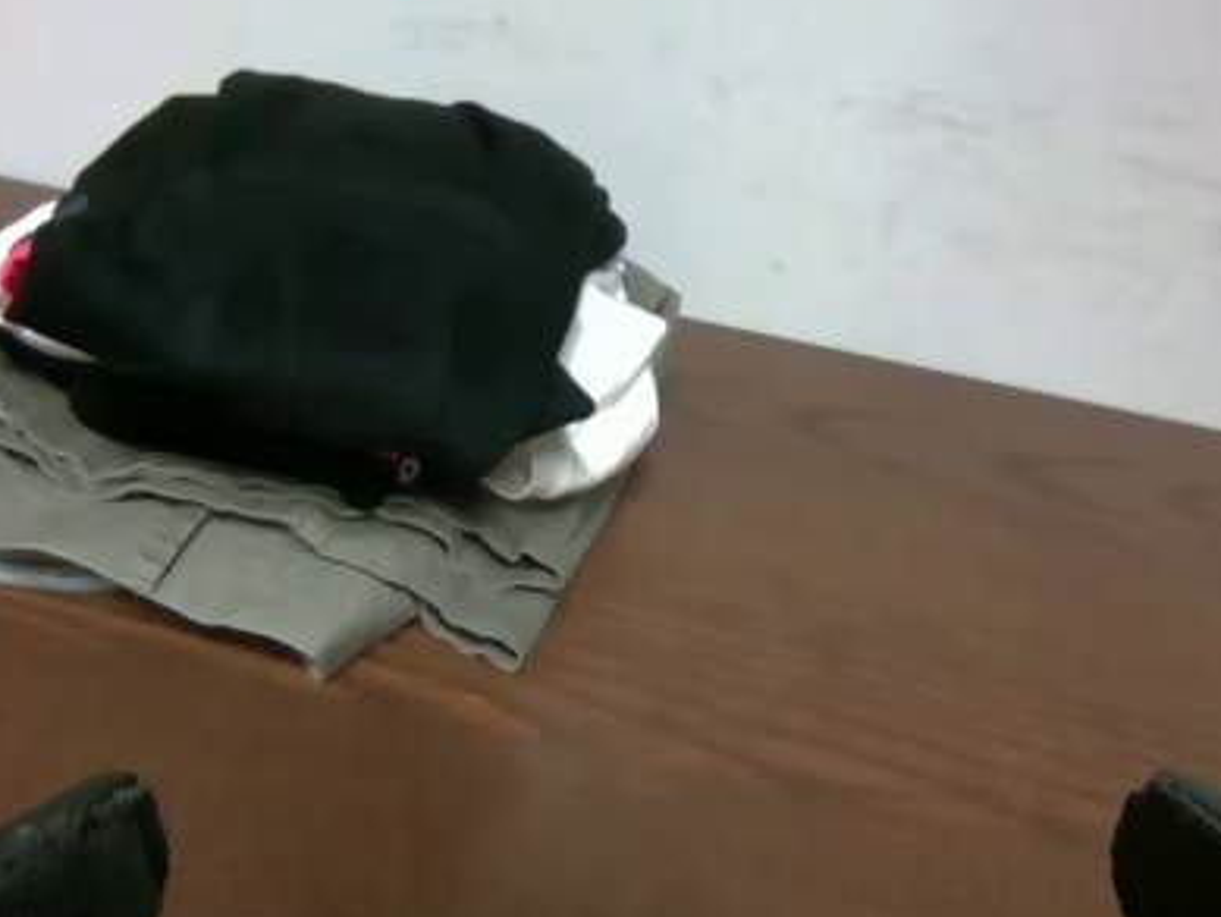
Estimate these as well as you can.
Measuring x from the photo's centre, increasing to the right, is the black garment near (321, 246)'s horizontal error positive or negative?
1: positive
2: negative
2
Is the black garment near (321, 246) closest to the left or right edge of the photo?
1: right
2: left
2
